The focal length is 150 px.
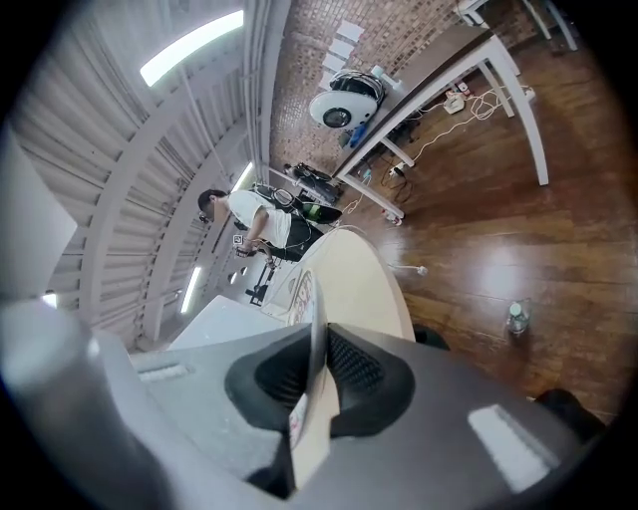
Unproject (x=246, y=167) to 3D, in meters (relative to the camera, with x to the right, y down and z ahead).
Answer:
(-1.758, -1.971, 3.025)

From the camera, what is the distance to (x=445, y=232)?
0.80 metres

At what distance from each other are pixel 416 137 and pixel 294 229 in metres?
1.87

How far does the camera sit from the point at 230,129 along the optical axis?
7.425ft

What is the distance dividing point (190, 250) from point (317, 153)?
12.866 feet

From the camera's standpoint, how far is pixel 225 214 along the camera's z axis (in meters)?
1.06

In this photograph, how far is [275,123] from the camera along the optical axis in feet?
8.54

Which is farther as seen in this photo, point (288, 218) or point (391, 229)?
point (391, 229)

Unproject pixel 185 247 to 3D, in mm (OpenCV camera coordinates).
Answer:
(-3204, -118, 2833)

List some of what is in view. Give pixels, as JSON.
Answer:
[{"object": "turntable plate", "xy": [301, 294]}, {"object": "round table", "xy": [361, 292]}]

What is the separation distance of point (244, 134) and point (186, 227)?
213.4 centimetres

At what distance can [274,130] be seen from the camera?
2.84m

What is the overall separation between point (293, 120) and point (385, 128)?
2984mm

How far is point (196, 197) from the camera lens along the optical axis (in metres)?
2.14

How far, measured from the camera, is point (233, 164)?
311.6 centimetres

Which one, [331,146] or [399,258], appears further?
[331,146]

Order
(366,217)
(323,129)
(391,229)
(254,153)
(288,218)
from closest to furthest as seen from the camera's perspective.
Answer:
(288,218) < (391,229) < (366,217) < (323,129) < (254,153)

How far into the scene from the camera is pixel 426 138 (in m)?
1.24
